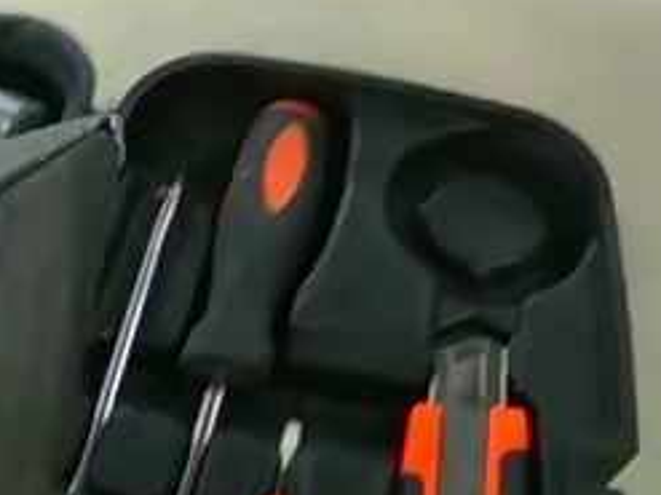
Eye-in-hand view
Say the depth of the black-and-orange screwdriver handle near 271,210. A rough figure will do.

27 centimetres

For a 4.1 centimetres opening, is the black-and-orange screwdriver handle near 271,210 narrow enough? Yes or no?

yes

